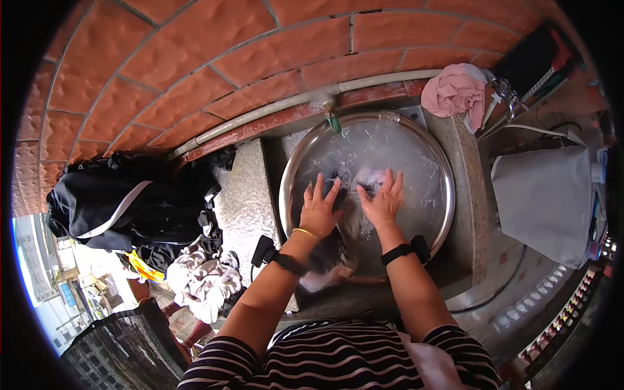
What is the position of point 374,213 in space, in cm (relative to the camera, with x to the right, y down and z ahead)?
(13.9, 5.0, 47.4)

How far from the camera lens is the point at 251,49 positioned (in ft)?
0.683

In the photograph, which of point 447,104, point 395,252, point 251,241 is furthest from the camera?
point 251,241

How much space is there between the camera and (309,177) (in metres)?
0.538

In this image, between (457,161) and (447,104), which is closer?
(447,104)

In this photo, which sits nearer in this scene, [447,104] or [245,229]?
[447,104]

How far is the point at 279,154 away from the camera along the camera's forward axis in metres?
0.633

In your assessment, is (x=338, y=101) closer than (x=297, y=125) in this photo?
Yes

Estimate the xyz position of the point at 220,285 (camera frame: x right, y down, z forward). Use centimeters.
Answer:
(-27.4, 26.2, 47.3)

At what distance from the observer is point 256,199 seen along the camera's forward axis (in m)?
0.520

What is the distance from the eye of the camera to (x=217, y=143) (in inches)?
17.24

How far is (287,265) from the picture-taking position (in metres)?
0.368

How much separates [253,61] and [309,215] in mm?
341

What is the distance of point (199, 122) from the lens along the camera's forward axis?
0.362 meters

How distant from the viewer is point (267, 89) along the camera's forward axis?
13.31 inches

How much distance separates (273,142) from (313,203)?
0.265 m

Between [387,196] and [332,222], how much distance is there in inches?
6.08

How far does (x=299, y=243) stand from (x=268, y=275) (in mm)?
93

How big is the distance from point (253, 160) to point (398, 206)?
1.342 feet

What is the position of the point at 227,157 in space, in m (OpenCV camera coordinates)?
(-0.257, -0.101, 0.526)

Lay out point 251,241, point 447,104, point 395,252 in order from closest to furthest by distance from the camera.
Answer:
point 447,104 < point 395,252 < point 251,241

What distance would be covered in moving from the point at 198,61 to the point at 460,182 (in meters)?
0.612

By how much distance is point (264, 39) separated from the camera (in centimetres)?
19.7
